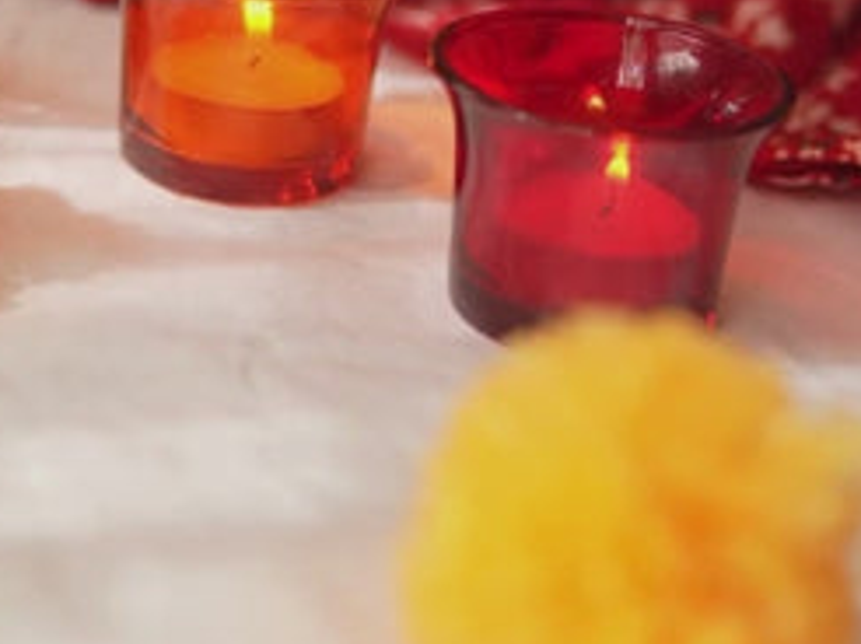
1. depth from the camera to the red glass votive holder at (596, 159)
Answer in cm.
55.9 centimetres
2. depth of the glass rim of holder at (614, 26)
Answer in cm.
60.3 centimetres
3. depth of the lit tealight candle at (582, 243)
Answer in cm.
55.9 centimetres
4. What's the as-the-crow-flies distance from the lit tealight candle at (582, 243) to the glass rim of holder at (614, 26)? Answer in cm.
5.7 centimetres
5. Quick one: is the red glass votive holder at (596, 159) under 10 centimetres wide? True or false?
True
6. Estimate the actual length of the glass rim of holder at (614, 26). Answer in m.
0.064 metres
